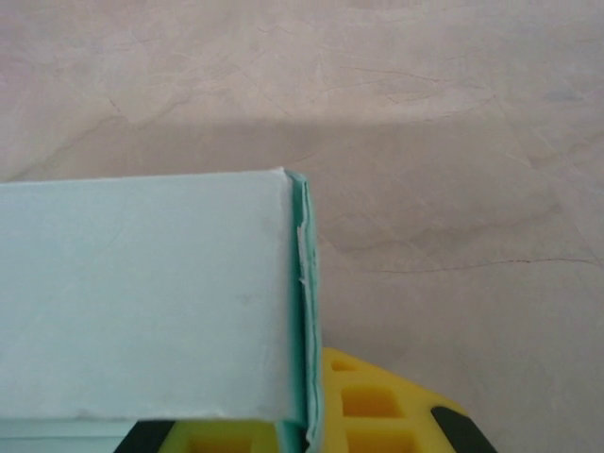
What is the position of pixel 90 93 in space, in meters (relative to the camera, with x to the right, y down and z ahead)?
(-0.160, -0.104, 0.284)

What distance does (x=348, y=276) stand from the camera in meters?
0.165

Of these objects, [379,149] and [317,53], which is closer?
[379,149]

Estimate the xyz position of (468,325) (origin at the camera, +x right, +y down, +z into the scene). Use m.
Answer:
(0.066, 0.038, 0.142)

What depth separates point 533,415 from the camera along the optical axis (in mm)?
126

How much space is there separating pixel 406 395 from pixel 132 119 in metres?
0.255

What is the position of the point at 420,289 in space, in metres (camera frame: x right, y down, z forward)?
(0.051, 0.025, 0.153)

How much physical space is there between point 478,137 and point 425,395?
0.138 meters

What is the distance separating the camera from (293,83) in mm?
217

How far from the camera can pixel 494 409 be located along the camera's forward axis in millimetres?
130

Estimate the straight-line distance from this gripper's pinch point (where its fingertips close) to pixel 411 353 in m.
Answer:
0.069

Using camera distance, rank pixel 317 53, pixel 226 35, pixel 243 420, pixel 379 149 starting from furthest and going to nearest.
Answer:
pixel 226 35 → pixel 317 53 → pixel 379 149 → pixel 243 420

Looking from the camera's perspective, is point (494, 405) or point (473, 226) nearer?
point (494, 405)

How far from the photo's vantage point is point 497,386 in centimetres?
13.2

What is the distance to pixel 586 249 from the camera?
138 millimetres

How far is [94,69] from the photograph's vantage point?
0.965 ft

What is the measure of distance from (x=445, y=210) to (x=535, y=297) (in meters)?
0.048

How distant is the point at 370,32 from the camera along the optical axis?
21.2 centimetres

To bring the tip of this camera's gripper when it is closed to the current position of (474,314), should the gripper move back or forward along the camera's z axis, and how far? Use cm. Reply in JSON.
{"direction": "forward", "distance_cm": 5.0}

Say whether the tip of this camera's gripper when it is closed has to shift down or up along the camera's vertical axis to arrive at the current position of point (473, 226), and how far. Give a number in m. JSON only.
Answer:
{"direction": "up", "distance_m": 0.035}

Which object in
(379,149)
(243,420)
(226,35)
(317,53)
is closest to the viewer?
(243,420)

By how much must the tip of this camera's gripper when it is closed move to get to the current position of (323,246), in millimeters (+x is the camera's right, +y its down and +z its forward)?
(10, -26, 81)

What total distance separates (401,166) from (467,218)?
0.127 feet

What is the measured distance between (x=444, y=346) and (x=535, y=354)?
0.030 meters

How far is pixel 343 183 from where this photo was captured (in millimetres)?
182

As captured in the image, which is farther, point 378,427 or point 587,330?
point 587,330

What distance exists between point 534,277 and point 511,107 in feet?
0.260
